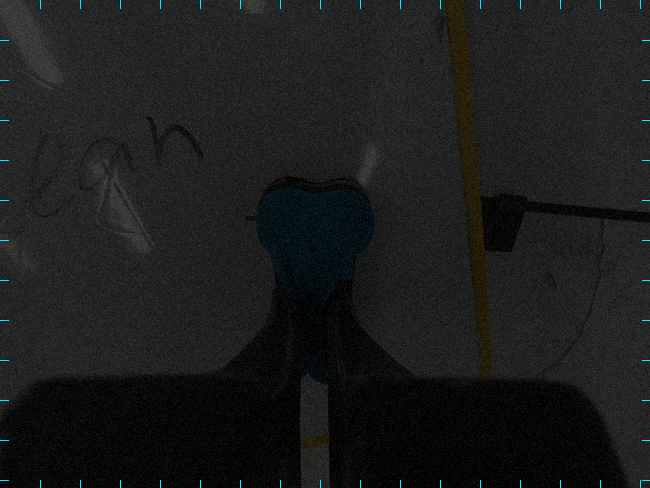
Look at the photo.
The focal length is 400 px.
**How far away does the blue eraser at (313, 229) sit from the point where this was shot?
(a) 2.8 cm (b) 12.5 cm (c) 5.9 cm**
b

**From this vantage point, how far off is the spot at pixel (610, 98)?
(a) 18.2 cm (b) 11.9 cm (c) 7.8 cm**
a

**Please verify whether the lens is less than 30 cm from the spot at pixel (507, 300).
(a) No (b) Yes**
b

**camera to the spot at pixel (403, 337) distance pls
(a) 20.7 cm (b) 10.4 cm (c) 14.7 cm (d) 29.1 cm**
a

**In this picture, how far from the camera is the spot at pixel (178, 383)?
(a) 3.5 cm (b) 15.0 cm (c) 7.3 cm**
a

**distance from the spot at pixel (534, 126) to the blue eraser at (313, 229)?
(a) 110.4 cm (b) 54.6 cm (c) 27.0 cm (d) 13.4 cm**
d

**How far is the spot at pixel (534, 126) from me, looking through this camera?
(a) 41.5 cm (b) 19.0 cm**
b

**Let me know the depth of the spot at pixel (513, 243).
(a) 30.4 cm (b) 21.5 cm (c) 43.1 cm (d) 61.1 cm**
b

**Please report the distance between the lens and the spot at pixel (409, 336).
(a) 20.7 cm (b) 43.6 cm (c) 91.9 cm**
a

